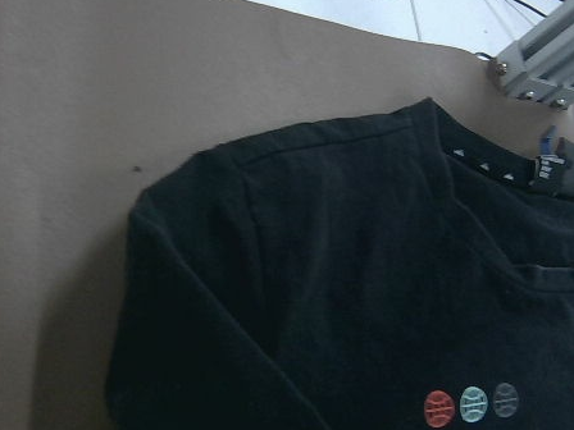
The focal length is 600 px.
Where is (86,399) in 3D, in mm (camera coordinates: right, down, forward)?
(-76, 70, 230)

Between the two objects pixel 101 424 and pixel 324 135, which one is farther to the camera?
pixel 324 135

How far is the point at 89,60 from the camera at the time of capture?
0.29 meters

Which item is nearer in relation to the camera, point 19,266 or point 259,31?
point 19,266

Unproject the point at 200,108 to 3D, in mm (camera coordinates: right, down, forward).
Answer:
(-43, -54, 304)

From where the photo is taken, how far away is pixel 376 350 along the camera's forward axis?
11.25 inches

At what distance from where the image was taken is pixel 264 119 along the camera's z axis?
318mm

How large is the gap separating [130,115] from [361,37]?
0.536ft

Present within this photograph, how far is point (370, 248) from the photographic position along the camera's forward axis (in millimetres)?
307

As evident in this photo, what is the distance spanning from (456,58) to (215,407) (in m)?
0.29

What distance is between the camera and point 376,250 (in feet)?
1.01

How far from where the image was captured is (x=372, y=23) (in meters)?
0.55

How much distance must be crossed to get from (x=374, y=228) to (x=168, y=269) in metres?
0.12

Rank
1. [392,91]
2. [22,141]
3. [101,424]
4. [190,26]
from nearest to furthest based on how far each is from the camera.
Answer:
[101,424] < [22,141] < [190,26] < [392,91]

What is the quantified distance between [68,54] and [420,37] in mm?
381

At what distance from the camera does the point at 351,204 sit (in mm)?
312

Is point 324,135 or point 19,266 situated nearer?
point 19,266

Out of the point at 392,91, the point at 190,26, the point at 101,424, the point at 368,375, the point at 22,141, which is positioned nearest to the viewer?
the point at 101,424

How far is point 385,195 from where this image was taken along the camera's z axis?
12.71 inches

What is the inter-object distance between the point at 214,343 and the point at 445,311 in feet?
0.44

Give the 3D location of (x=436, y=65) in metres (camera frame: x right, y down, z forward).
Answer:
(0.099, -0.099, 0.392)

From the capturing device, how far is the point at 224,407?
9.27 inches

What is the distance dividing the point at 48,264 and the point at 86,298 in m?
0.02
